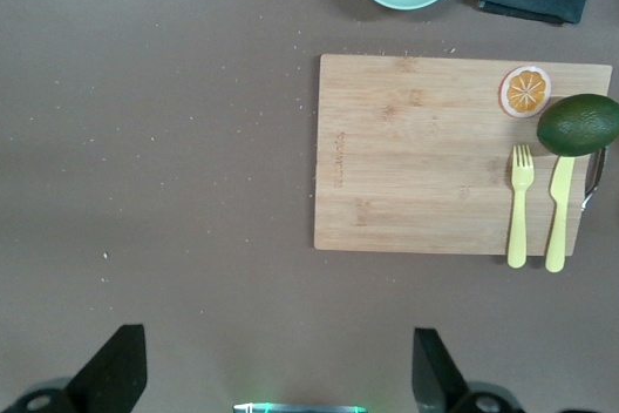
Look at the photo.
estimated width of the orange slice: 5.5 centimeters
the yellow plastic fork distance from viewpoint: 52.4 centimeters
